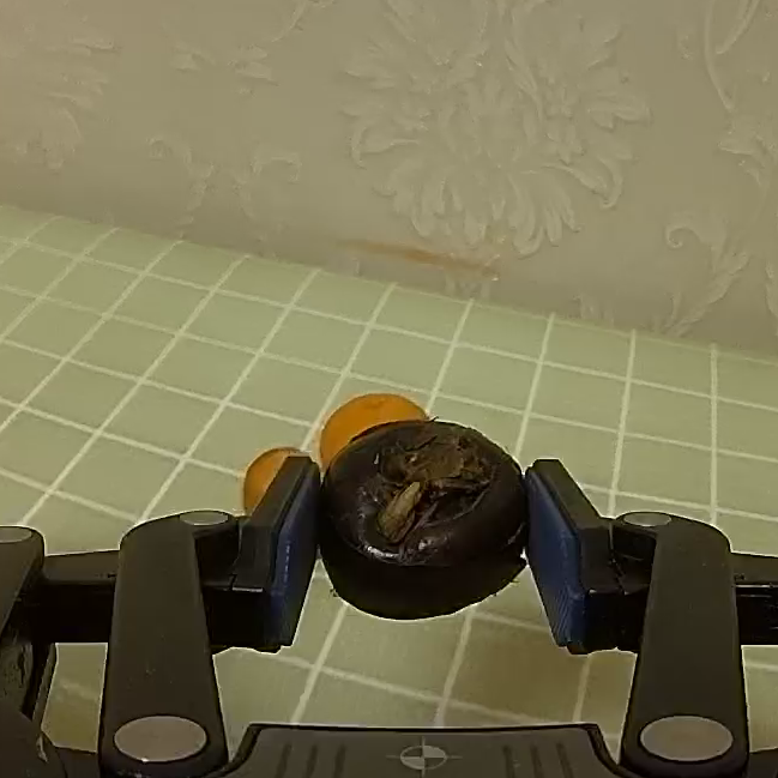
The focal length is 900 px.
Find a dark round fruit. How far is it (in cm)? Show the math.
Pixel: (421, 505)
Edges: (422, 422), (422, 616)
Apparent size = 616 − 422 = 194 px
Physical size ≈ 3.1 cm
Distance = focal length × physical size / apparent size = 900 × 3.1 / 194 = 14.4 cm
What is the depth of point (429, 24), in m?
0.392
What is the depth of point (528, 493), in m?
0.134
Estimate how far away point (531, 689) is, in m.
0.238
